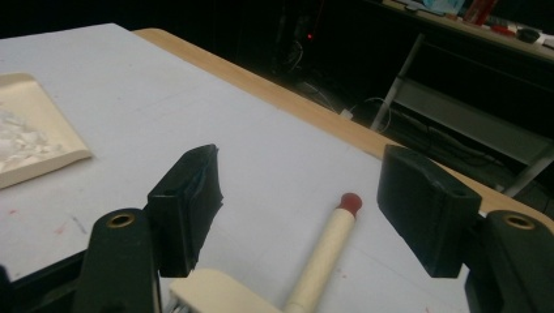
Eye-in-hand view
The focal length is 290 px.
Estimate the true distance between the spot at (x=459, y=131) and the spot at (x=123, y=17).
Around 64.7 in.

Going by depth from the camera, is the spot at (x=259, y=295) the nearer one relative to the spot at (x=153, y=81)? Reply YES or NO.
YES.

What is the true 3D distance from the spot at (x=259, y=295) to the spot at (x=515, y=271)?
Around 7.6 in.

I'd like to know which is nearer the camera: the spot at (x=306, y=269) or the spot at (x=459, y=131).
The spot at (x=306, y=269).

